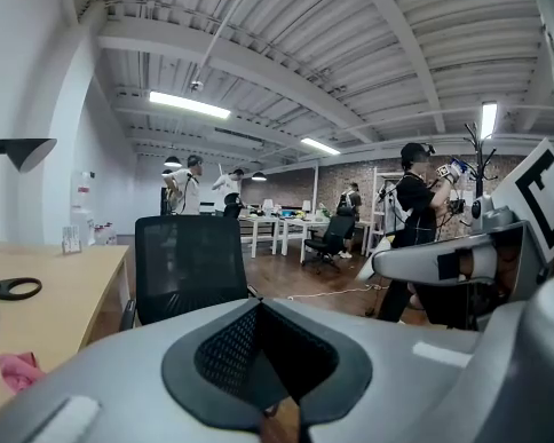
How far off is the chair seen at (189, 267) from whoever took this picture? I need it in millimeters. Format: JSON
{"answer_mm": 681}
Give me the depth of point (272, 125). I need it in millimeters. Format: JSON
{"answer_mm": 3963}
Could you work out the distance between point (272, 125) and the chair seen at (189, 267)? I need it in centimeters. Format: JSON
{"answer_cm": 419.7}
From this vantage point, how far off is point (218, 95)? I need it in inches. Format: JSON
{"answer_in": 102.7}
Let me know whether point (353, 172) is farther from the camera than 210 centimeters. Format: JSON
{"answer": true}
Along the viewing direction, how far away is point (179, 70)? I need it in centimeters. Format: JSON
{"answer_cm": 178.6}
